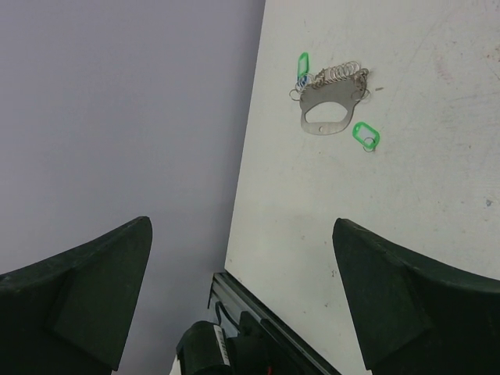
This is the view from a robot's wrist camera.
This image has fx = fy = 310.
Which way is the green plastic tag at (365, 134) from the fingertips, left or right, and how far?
To be in line with the green plastic tag at (365, 134), the fingertips should slide 149 mm to the right.
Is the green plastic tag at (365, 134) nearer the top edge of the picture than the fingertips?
Yes.
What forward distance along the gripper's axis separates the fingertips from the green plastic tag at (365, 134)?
Only counting the approach direction, the green plastic tag at (365, 134) is forward of the fingertip plane by 216 mm.
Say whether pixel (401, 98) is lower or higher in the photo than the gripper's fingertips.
Pixel (401, 98) is higher in the photo.
